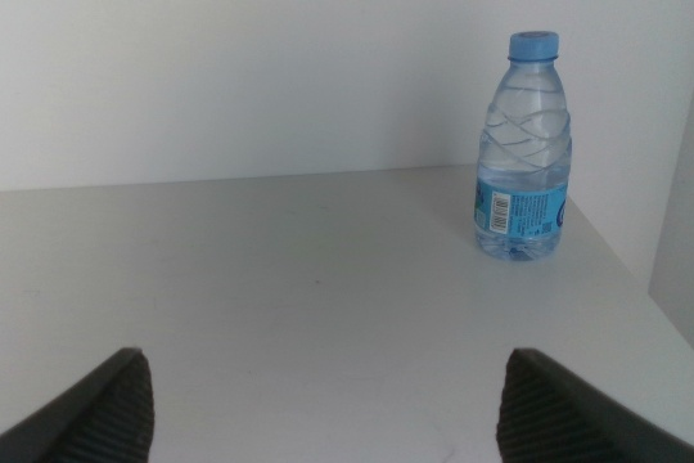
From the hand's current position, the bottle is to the right.
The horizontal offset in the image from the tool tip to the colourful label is 0.15 m right.
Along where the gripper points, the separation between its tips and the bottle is 0.30 m.
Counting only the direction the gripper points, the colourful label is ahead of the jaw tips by 0.30 m.
